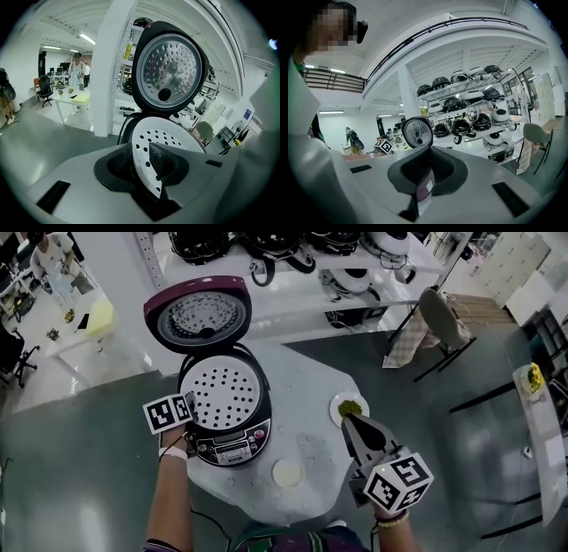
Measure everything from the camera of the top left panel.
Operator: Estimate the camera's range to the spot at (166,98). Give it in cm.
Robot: 22.7 centimeters
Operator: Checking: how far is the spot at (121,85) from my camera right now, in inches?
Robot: 42.1 inches
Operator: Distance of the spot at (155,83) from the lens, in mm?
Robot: 190 millimeters
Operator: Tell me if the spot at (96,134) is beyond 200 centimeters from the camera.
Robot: No
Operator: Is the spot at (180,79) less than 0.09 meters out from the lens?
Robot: No
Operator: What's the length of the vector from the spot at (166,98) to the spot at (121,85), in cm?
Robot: 101.4 centimeters
